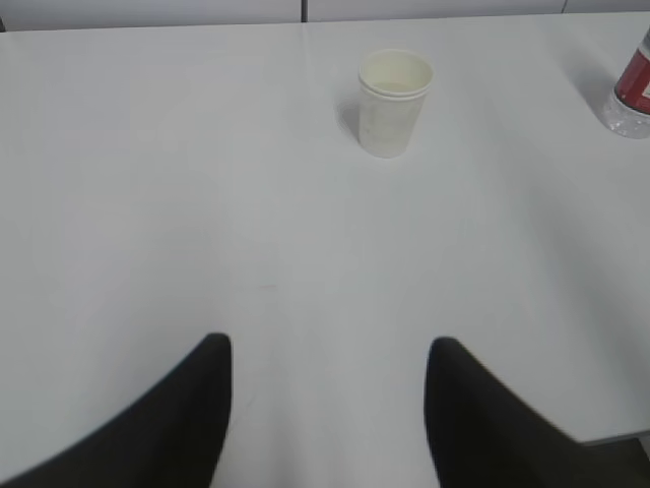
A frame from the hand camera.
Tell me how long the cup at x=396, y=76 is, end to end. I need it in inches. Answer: Maybe 4.0 inches.
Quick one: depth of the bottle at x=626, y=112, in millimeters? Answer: 531 millimeters or so.
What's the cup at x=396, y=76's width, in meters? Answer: Approximately 0.056 meters.
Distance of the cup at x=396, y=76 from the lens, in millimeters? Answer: That's 495 millimeters.
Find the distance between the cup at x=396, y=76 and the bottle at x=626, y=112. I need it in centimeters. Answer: Roughly 25.0 centimeters.
